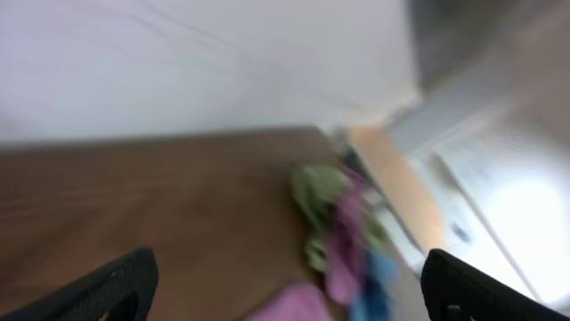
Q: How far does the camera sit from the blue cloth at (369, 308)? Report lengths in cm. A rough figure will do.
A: Approximately 53 centimeters.
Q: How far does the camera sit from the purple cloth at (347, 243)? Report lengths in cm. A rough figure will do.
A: Approximately 55 centimeters.
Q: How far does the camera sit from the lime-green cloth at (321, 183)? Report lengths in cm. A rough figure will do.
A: Approximately 59 centimeters.
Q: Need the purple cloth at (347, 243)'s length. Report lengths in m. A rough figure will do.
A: About 0.27 meters, I think.
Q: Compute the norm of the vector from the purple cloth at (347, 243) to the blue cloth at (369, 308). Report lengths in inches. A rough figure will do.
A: About 5 inches, straight-line.
